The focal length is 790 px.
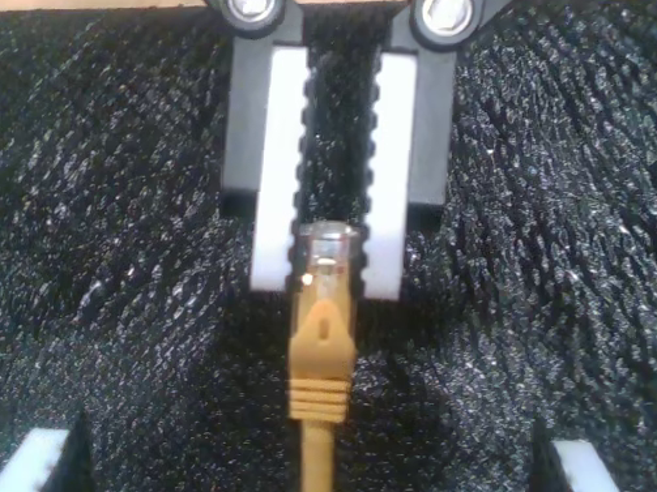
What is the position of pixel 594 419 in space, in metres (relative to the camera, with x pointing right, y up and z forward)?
(0.134, -0.087, 0.404)

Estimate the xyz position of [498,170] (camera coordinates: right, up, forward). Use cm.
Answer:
(9.1, 4.1, 43.1)

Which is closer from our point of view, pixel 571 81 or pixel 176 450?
pixel 176 450

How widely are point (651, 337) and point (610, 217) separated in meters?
0.065

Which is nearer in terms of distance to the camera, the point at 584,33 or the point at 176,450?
the point at 176,450

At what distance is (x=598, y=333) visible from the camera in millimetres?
413

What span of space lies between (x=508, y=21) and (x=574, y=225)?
0.397 feet

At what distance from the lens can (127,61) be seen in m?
0.446

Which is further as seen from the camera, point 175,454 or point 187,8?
point 187,8

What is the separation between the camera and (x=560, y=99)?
17.23 inches

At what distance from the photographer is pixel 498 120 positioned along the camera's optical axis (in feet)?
1.430

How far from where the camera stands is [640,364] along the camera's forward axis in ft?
1.343

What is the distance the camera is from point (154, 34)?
450 millimetres

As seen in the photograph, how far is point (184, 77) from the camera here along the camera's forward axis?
1.449 ft

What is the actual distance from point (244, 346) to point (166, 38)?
17.9 centimetres

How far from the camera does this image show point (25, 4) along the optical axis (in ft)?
1.905

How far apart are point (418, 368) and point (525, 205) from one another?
0.342 feet

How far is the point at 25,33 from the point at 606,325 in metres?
0.356

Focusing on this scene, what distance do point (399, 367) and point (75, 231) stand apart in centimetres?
18.6

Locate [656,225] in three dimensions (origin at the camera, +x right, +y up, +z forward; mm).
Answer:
(172, 11, 423)

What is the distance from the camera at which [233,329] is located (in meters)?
0.414
